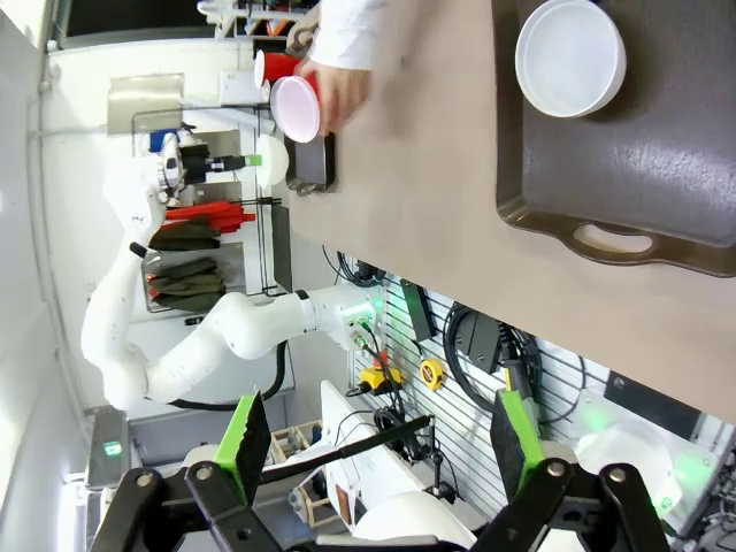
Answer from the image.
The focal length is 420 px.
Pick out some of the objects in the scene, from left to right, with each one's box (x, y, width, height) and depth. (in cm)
1. dark green cloth: [150, 273, 75, 23]; 422.6 cm
2. dark green cloth: [150, 216, 71, 35]; 405.9 cm
3. dark green cloth: [154, 291, 70, 22]; 427.1 cm
4. dark green cloth: [155, 258, 62, 21]; 427.8 cm
5. red cloth: [166, 200, 90, 33]; 415.1 cm
6. black tray: [284, 133, 52, 62]; 97.4 cm
7. yellow tape measure: [420, 359, 25, 32]; 88.4 cm
8. brown serving tray: [492, 0, 244, 277]; 29.0 cm
9. white bowl: [515, 0, 112, 117]; 33.6 cm

